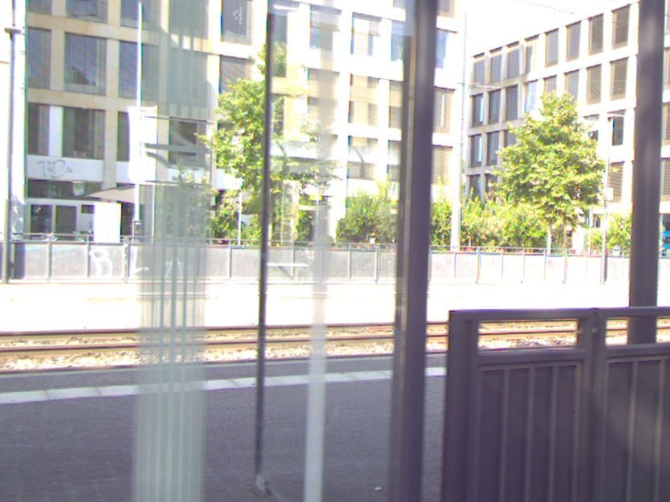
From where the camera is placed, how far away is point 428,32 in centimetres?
233

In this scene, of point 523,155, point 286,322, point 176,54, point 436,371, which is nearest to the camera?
point 176,54

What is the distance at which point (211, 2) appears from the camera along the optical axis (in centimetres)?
194

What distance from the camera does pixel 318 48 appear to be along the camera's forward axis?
2.92 metres

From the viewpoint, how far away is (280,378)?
5.75 metres

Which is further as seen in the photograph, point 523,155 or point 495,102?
point 495,102

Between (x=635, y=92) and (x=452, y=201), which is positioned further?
(x=452, y=201)

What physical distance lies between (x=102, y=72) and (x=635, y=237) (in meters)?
44.4

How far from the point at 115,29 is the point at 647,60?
1.87 meters

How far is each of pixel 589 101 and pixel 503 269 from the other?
142ft

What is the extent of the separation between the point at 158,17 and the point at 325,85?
32.1 inches

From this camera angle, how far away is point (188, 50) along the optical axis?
79.1 inches

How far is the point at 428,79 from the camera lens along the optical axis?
7.71ft

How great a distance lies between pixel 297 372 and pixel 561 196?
96.6 ft

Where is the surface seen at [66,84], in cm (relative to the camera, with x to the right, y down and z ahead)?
(-1394, -846, 4373)

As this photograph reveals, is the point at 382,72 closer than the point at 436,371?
Yes

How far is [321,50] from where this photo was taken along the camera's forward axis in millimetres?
2886

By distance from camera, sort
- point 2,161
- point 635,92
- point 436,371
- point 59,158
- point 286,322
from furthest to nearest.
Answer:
point 59,158, point 2,161, point 286,322, point 436,371, point 635,92

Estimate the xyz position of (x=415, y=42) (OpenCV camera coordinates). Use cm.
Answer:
(23, -57, 222)

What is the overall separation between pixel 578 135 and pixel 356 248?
18862mm

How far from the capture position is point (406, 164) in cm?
223

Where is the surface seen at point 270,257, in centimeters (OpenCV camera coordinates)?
(-137, 15, 1796)

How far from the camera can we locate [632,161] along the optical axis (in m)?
2.86
